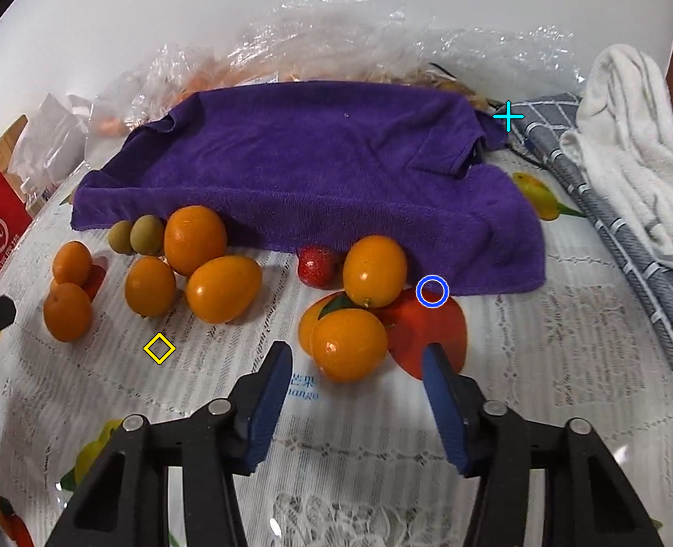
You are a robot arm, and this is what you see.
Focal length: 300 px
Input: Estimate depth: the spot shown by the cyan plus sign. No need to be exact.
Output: around 10 inches
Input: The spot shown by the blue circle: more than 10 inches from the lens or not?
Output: no
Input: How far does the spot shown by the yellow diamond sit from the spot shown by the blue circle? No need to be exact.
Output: around 6 inches
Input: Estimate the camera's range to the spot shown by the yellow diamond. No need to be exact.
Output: around 6 inches
